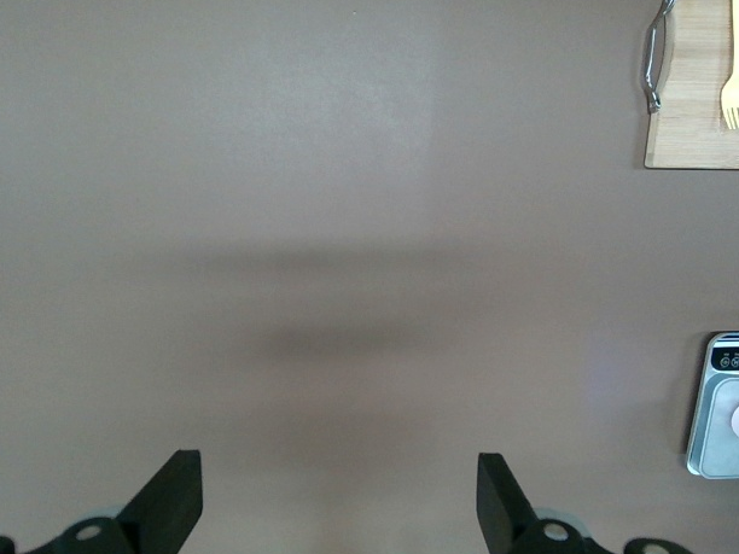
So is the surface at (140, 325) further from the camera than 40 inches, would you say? no
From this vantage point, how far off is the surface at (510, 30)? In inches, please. 19.5 inches
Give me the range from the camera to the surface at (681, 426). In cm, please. 62.2 centimeters
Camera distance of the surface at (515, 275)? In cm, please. 55.7 centimeters
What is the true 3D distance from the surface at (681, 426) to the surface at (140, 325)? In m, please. 0.708 meters
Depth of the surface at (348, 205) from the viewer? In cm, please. 52.5 centimeters
